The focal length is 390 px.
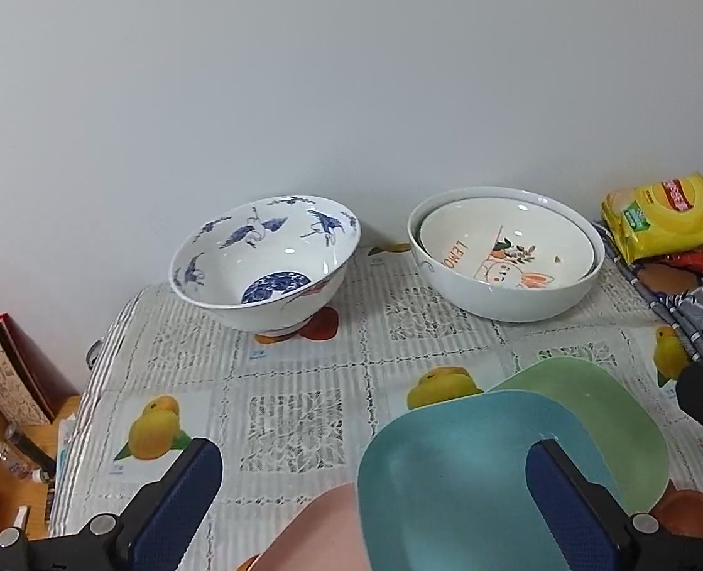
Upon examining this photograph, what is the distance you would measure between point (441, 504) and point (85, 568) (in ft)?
0.635

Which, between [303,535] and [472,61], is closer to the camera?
[303,535]

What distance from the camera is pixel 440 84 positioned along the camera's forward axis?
363 mm

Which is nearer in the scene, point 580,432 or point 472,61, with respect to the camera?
point 580,432

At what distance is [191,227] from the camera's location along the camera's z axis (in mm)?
436

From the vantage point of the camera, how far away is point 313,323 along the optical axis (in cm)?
37.5

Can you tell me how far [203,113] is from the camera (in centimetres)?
36.1

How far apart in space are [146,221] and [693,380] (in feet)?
1.665

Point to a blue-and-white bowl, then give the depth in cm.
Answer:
(264, 266), 41.9 cm

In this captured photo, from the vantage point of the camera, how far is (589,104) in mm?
369

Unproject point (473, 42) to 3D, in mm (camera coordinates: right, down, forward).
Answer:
(121, -261, 334)

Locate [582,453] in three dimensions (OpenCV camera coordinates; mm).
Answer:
(134, 94, 178)

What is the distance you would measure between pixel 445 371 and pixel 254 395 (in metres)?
0.161

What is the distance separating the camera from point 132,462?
0.263m

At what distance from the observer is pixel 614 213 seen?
15.60 inches

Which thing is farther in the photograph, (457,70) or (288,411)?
(457,70)

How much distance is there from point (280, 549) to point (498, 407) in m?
0.161

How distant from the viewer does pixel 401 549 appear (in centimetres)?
17.2
